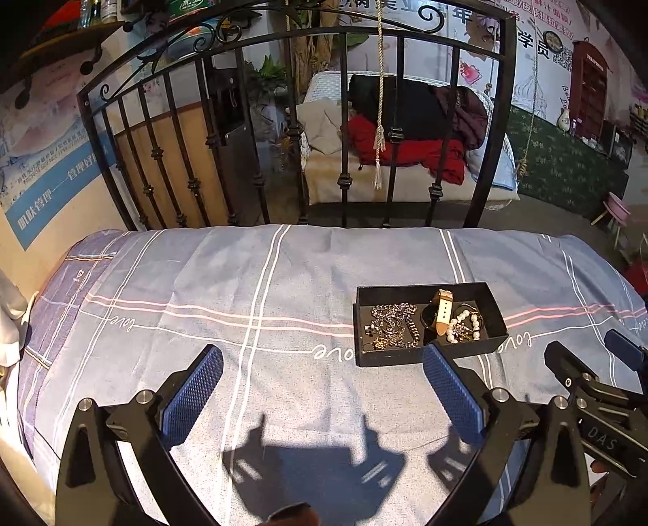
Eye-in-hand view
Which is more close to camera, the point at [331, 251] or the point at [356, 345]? The point at [356, 345].
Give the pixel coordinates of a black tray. [391, 357]
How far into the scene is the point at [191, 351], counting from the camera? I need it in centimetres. 28.8 cm.
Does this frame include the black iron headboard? Yes.
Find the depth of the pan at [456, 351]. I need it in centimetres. Can't see any pan.
